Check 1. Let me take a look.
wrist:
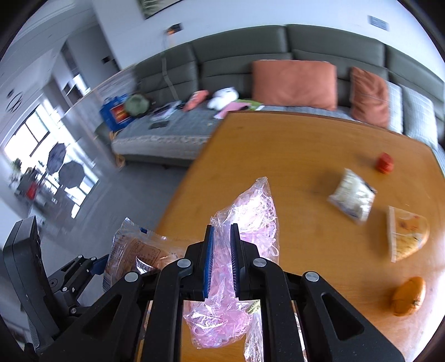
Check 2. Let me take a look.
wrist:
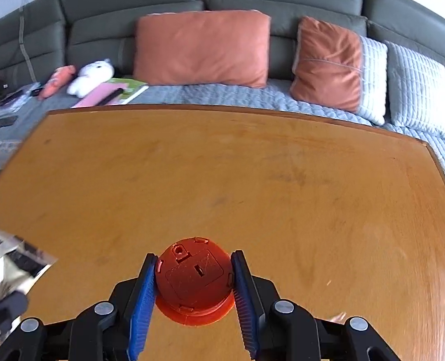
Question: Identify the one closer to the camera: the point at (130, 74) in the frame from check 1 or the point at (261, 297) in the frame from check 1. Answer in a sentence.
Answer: Depth-wise, of the point at (130, 74) in the frame from check 1 and the point at (261, 297) in the frame from check 1, the nearer is the point at (261, 297) in the frame from check 1.

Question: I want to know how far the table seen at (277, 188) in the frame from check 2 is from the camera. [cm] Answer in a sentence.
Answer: Relative to the camera, the table seen at (277, 188) in the frame from check 2 sits at a depth of 28.3 cm.

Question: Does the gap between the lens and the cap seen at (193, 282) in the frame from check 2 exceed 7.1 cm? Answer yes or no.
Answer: yes

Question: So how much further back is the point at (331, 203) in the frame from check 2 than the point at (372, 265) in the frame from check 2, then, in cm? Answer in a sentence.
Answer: Behind the point at (372, 265) in the frame from check 2, at a greater camera distance, sits the point at (331, 203) in the frame from check 2, by 5.0 cm.

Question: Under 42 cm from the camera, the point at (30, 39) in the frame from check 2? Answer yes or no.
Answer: no

